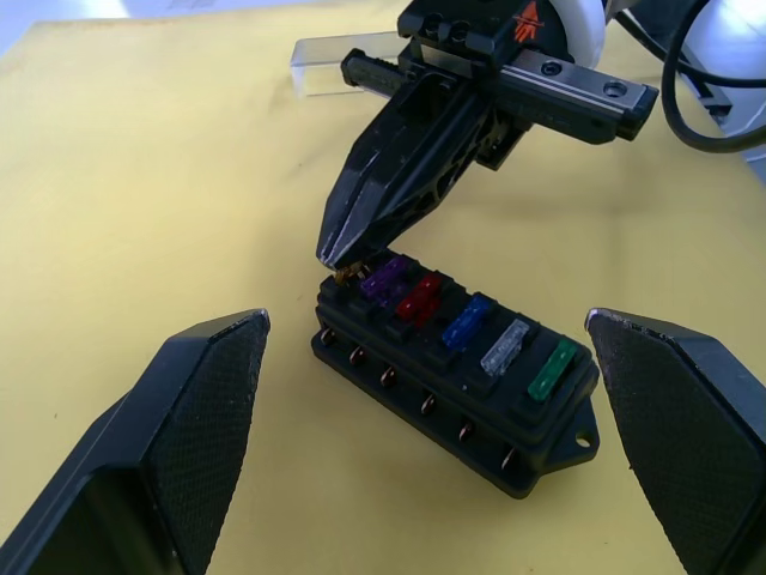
how wide the black fuse box is?
Answer:
About 0.05 metres
how long the black fuse box is?
Answer:
About 0.10 metres
Which has more distance from the camera: the purple fuse @ x=384, y=278 or the black fuse box?
Answer:
The purple fuse
